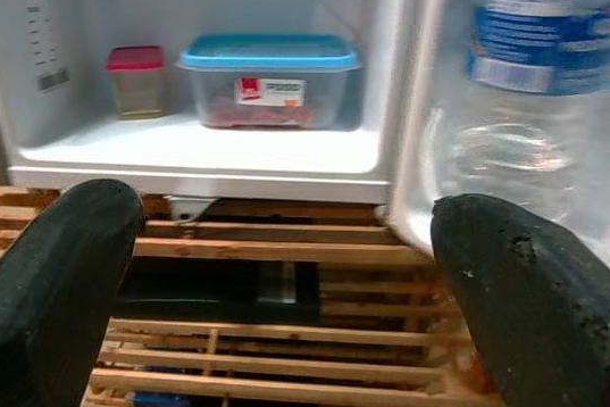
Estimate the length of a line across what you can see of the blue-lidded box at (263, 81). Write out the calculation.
Actual size ~ 16.3 cm
Opposite edges: (191, 81), (347, 81)
Size in the image = 347 - 191 = 156 px
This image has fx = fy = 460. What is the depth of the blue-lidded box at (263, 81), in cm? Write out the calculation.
Distance from the camera = focal length * actual size / size in the image = 460 * 16.3 / 156 = 48.1 cm
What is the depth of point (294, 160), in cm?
45.2
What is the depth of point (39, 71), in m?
0.49
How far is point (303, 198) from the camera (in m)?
0.44
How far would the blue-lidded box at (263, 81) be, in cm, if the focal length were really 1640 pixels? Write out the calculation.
Distance from the camera = focal length * actual size / size in the image = 1640 * 16.3 / 156 = 171.4 cm
